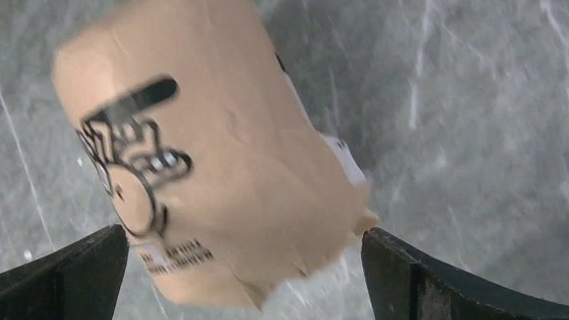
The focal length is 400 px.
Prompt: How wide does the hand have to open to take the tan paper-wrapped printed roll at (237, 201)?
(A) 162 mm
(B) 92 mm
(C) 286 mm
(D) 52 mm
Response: B

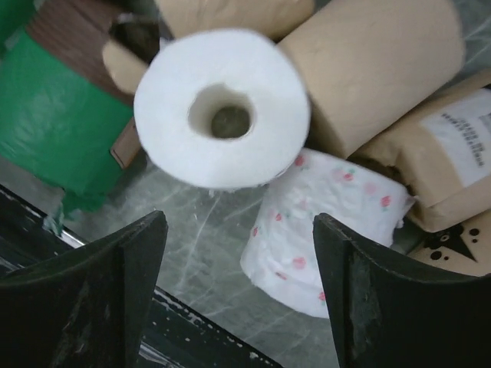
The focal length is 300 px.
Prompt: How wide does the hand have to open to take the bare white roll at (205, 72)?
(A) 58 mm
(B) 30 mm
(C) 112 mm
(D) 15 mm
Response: C

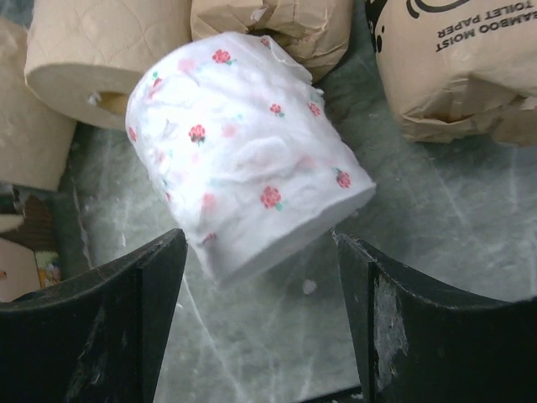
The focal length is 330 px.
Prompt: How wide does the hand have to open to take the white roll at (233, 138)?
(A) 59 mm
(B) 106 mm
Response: B

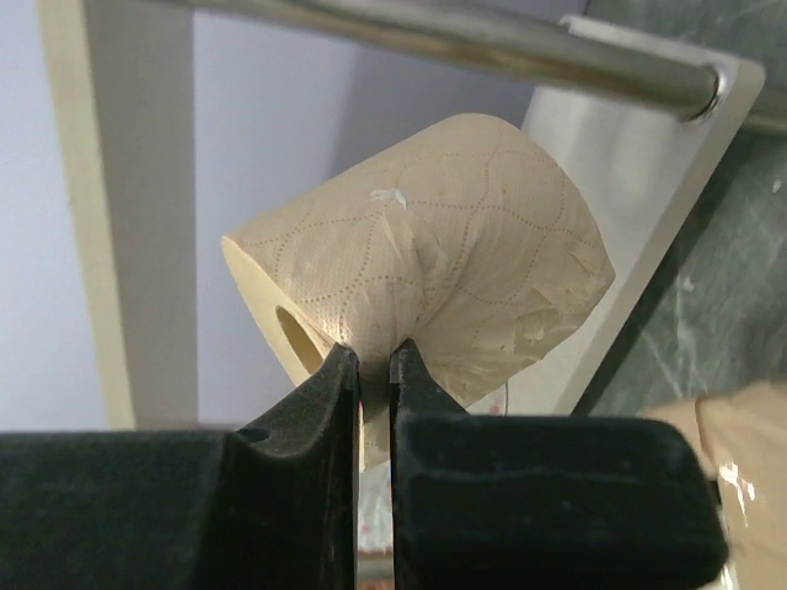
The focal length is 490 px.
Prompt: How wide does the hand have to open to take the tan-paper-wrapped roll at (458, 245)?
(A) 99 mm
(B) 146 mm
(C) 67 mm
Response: A

